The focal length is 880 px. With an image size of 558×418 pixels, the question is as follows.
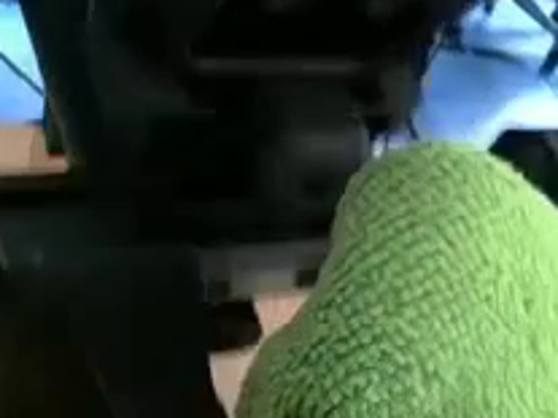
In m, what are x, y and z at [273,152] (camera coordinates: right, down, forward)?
(-0.001, -0.010, 0.164)

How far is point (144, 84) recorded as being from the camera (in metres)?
0.161

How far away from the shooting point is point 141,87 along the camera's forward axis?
6.32 inches

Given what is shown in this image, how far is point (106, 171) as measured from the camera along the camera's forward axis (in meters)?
0.161

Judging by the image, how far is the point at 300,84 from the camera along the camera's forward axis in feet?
0.540

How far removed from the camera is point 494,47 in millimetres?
3595

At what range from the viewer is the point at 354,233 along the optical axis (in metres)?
0.122

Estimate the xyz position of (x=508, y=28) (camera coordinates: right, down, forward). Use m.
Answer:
(0.960, -0.746, 3.782)

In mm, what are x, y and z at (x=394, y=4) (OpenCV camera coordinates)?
(19, -33, 149)

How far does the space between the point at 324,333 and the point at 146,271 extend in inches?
1.42

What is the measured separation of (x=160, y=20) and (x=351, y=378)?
83mm

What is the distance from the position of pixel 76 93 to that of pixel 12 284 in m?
0.053

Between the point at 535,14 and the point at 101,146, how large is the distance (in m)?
3.988

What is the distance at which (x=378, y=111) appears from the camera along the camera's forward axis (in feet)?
0.576

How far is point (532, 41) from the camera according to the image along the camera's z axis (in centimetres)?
373.3

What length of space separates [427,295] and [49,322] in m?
0.057

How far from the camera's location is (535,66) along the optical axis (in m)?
3.533
